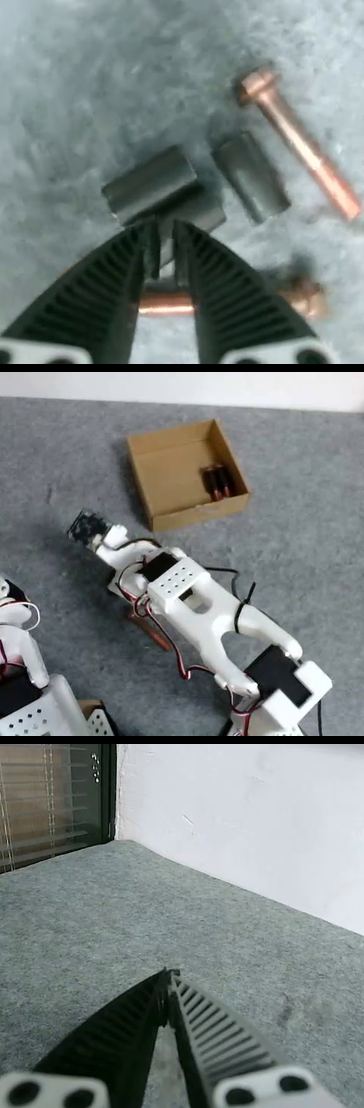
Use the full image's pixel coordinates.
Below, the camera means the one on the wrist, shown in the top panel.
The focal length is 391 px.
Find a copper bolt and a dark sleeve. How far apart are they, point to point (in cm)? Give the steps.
Copper bolt: pixel (298, 143), depth ≈ 16.2 cm
Dark sleeve: pixel (150, 183), depth ≈ 14.6 cm
Offset across the image ≈ 6.1 cm
Depth offset = 16.2 - 14.6 = 1.6 cm
Straight-line distance = sqrt(offset across the image^2 + depth offset^2) = sqrt(6.1^2 + 1.6^2) = 6.3 cm
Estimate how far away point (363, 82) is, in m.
0.175
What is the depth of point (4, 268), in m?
0.152
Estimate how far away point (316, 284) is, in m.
0.160
